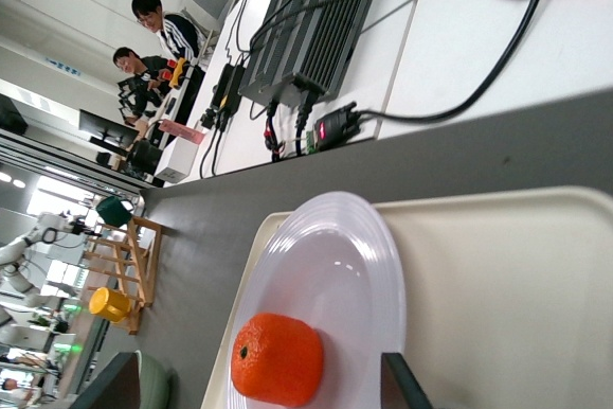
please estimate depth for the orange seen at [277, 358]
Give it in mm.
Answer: 288
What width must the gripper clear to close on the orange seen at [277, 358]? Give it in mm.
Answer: 69
